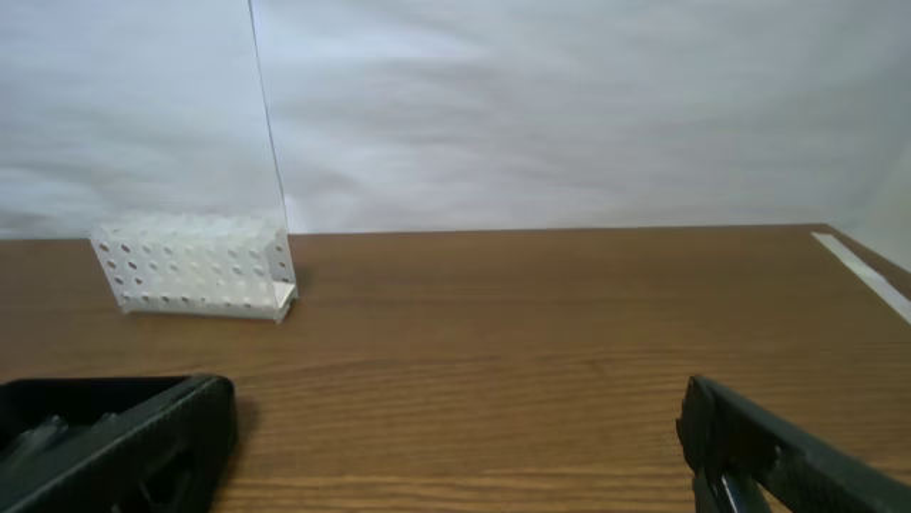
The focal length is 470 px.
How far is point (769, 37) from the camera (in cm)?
55.1
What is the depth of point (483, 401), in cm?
38.4
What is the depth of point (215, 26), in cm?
52.2
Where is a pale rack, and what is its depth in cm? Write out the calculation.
Position in the image: (188, 264)
Edges: (98, 260), (293, 270)
Apparent span = sqrt((293 - 98)**2 + (270 - 260)**2) = 195 px
Actual span ~ 18.8 cm
Depth = focal length * actual span / apparent span = 470 * 18.8 / 195 = 45.3 cm
